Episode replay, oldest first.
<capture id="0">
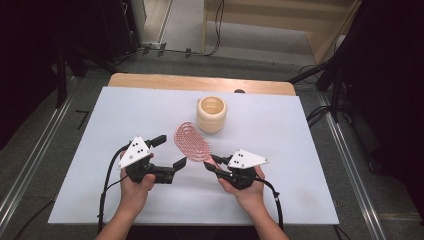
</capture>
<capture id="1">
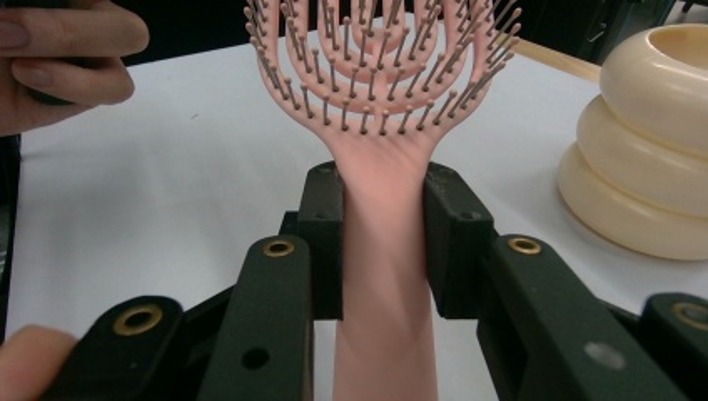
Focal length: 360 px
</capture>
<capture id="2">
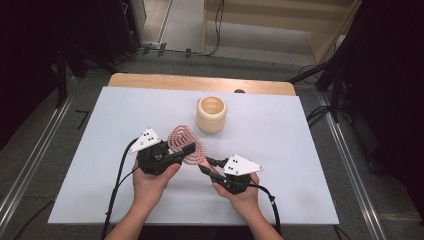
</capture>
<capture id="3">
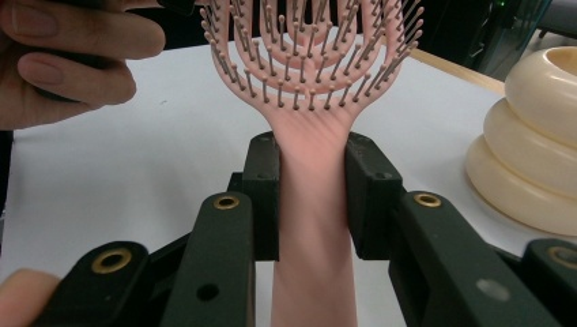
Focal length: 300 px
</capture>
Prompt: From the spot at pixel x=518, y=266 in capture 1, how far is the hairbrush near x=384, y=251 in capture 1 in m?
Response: Approx. 0.035 meters

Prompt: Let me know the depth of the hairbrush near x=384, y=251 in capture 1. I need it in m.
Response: Approx. 0.094 meters

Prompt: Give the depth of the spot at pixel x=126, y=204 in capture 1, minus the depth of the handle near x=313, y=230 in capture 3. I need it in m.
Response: 0.149 meters

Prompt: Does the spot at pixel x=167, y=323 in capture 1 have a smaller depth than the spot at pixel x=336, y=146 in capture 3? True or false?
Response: True

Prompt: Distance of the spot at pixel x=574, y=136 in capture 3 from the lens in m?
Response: Approx. 0.162 meters

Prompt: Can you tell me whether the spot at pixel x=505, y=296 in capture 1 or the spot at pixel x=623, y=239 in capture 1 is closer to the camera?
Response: The spot at pixel x=505, y=296 in capture 1

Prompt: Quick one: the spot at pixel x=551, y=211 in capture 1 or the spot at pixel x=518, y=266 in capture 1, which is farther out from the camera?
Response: The spot at pixel x=551, y=211 in capture 1

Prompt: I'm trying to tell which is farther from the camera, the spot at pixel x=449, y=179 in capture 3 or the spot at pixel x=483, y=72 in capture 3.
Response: The spot at pixel x=483, y=72 in capture 3

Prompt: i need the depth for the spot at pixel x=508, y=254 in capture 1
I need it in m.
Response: Approx. 0.071 meters

